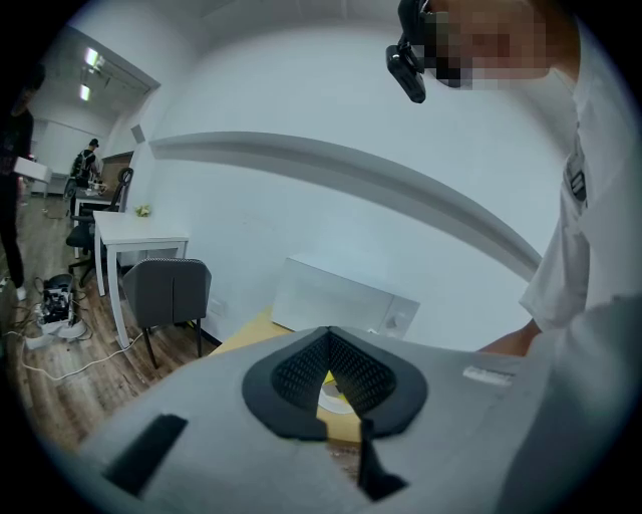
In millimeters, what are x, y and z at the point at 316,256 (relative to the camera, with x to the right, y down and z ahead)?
(-33, 7, 762)

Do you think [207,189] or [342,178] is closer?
[342,178]

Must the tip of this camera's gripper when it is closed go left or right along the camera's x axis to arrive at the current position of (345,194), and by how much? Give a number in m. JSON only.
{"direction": "right", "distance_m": 0.107}

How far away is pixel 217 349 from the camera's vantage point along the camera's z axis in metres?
0.309

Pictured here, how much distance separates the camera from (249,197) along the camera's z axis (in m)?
0.815

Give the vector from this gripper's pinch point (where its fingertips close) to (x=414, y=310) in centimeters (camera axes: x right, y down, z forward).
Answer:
(27.9, 12.1, 30.7)

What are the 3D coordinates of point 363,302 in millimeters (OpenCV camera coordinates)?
(123, 145, 441)

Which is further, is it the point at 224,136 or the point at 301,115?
the point at 224,136

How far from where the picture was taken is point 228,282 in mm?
890

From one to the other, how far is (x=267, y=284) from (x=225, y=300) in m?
0.378

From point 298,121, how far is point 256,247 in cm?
69.9

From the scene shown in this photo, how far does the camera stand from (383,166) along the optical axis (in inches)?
24.14

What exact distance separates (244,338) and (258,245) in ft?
1.829

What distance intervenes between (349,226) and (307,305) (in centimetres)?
45.5

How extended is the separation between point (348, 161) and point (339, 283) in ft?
2.039

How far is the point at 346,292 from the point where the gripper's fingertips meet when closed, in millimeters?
347

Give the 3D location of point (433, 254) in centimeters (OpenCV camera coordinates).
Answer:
(58.4, -0.3, 69.6)

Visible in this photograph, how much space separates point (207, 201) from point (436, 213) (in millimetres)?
1424

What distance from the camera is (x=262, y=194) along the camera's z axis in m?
0.802

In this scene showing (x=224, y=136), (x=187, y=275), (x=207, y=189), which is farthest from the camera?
(x=207, y=189)

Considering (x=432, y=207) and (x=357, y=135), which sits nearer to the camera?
(x=357, y=135)

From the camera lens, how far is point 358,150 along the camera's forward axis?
561 mm

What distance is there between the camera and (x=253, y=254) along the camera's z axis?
84.1cm

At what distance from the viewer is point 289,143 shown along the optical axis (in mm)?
671

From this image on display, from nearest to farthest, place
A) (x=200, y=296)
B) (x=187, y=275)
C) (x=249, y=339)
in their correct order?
(x=249, y=339) < (x=187, y=275) < (x=200, y=296)

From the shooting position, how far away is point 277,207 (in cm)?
79.4

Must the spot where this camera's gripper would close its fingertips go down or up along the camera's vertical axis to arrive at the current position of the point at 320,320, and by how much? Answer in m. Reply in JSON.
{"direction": "down", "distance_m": 0.161}
